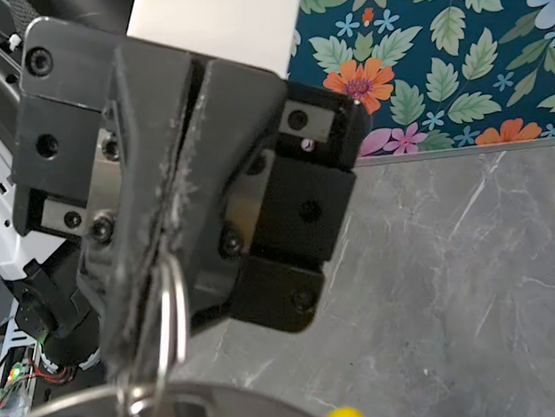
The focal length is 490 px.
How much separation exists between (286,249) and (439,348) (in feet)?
1.42

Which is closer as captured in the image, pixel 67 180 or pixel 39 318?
pixel 67 180

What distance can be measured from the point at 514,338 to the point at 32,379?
483 millimetres

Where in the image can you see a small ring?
(180, 307)

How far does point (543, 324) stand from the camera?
1.875ft

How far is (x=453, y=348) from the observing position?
1.785 ft

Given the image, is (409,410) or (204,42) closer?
(204,42)

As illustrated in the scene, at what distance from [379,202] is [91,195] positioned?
0.59 m

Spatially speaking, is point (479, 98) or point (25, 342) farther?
point (479, 98)

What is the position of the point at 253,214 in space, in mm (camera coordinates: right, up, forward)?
(-7, -1, 136)

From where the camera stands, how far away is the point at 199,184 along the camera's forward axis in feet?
0.34

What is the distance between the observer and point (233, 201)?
0.13m

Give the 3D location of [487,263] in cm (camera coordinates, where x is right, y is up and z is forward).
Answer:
(22.8, -5.8, 62.8)

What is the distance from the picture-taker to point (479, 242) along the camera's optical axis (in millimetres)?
650

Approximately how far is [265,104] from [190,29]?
3.2 cm

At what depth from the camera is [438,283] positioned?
60.2cm

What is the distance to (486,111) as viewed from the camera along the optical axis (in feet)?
2.74

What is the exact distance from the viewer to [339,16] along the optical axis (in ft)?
2.24
